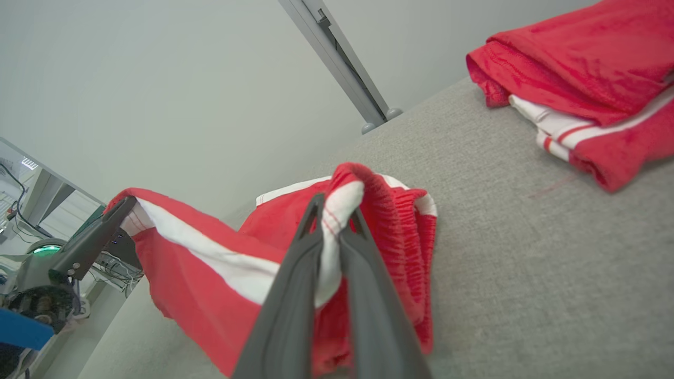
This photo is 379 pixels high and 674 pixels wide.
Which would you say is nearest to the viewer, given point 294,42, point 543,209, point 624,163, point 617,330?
point 617,330

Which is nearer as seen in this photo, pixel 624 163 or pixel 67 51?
pixel 624 163

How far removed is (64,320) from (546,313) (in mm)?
321

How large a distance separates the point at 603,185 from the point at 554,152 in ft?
0.097

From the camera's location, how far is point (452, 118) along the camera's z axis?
255 mm

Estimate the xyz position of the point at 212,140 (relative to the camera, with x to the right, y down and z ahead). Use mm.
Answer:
(-347, -129, 735)

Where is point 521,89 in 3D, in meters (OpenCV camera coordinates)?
(0.140, -0.073, 0.191)

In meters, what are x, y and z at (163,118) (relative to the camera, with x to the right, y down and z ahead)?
(-0.467, -0.184, 0.701)

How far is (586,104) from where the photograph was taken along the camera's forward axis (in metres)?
0.151

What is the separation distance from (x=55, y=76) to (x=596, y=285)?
1046 millimetres

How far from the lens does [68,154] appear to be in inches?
32.48

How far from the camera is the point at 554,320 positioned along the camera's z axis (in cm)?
11.0

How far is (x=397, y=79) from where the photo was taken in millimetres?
581

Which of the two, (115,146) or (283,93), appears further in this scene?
(115,146)

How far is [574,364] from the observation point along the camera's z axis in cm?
9.7

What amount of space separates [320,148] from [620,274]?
64.9 cm

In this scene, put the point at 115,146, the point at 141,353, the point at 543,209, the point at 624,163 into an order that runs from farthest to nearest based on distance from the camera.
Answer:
1. the point at 115,146
2. the point at 141,353
3. the point at 543,209
4. the point at 624,163

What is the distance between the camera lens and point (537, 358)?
4.14 inches

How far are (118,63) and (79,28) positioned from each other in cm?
9.9

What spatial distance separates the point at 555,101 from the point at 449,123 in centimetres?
9.3

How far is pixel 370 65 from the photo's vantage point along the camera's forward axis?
1.855 feet

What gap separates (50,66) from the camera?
0.622m
